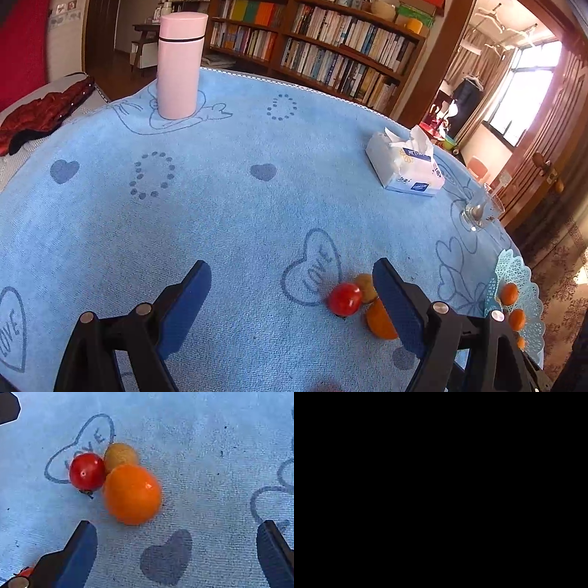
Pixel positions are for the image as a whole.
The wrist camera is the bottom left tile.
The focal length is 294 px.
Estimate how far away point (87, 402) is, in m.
0.294
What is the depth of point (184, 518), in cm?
18.7
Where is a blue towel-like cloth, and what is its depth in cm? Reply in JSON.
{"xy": [202, 407], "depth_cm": 25.8}
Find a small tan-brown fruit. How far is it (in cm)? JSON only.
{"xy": [121, 457], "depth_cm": 20.8}
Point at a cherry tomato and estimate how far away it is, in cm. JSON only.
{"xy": [87, 472], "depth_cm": 20.5}
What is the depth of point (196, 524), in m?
0.183
